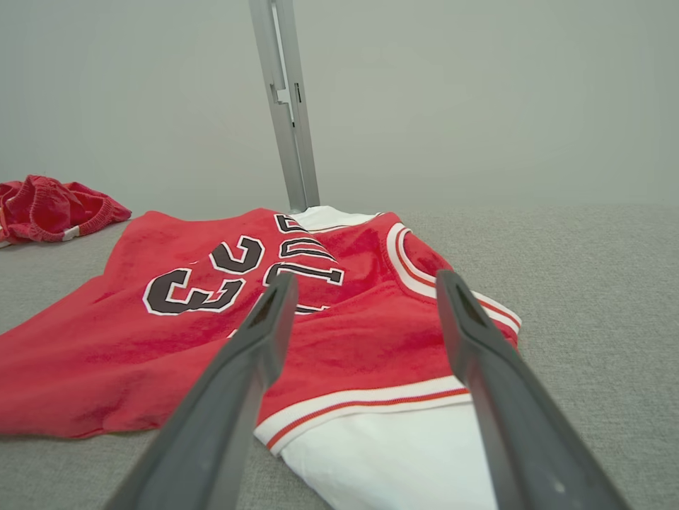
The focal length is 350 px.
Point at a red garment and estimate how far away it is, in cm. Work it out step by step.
Location: (50, 211)
Endpoints: (55, 179), (58, 241)
Span in the image = √((58 − 55)² + (241 − 179)²) = 62 px
True span ≈ 7.8 cm
Depth = focal length × true span ÷ span in the image = 350 × 7.8 ÷ 62 = 44.0 cm
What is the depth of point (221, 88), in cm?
68.9
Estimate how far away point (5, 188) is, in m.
0.47
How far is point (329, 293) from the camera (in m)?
0.28
